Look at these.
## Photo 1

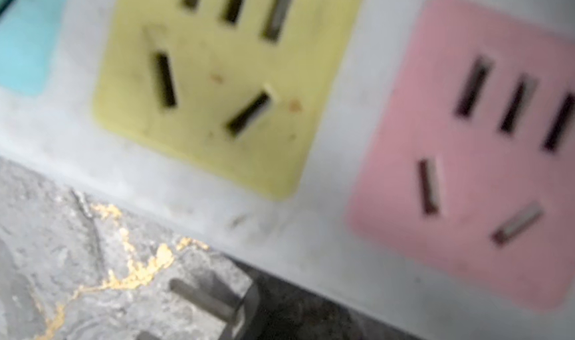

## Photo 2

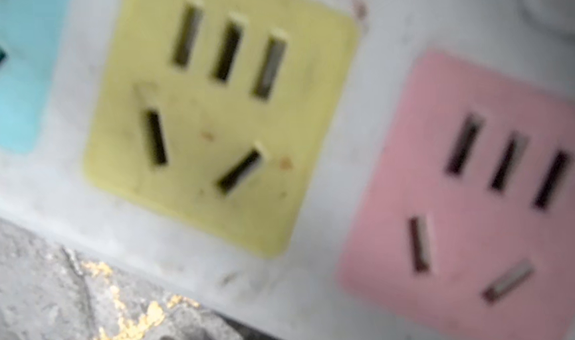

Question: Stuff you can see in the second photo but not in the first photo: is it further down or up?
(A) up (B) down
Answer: A

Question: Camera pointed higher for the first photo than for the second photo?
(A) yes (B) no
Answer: B

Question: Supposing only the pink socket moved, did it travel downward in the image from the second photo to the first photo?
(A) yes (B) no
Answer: B

